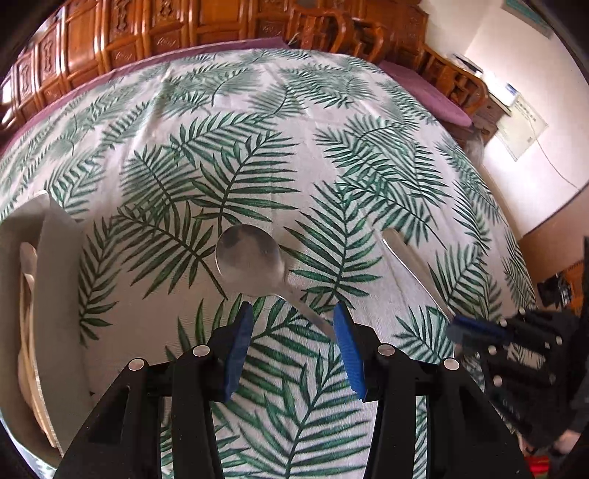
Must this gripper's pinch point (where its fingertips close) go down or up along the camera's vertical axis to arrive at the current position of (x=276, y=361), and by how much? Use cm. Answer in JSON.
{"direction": "down", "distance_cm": 3.4}

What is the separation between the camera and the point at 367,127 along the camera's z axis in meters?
0.251

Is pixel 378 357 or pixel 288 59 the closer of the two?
pixel 378 357

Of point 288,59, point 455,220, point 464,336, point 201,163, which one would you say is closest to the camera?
point 464,336

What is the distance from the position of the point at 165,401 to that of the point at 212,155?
203 millimetres

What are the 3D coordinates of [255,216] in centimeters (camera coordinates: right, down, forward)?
(-2.9, -2.6, 16.9)

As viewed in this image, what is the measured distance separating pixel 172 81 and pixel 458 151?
1.635ft

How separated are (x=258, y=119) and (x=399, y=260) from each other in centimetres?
20.6

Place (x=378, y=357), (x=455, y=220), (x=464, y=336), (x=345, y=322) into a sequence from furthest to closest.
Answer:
1. (x=455, y=220)
2. (x=464, y=336)
3. (x=345, y=322)
4. (x=378, y=357)

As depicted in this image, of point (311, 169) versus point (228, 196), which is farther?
point (311, 169)

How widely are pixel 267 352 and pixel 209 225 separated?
98 millimetres

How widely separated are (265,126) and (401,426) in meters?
0.260

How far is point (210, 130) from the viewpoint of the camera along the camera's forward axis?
0.671ft

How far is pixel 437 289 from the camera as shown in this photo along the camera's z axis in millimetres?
169

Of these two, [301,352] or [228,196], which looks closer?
[301,352]

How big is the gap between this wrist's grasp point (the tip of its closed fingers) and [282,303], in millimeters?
16

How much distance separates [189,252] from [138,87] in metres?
0.356

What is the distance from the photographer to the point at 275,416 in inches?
4.46

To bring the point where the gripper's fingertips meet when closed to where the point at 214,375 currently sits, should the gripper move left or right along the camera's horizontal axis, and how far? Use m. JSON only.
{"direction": "left", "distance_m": 0.029}

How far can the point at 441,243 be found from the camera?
19.2 cm

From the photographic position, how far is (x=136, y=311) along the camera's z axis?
12.4cm

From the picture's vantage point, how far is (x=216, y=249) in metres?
0.144

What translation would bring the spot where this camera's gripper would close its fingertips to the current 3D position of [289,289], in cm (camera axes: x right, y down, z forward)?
(-0.2, -0.9, 1.9)

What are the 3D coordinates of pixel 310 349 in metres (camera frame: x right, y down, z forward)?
(0.011, 0.063, 0.135)

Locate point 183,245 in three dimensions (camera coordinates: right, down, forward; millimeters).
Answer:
(-79, -4, 150)

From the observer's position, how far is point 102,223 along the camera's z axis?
0.471 feet

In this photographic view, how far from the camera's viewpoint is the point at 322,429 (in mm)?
113
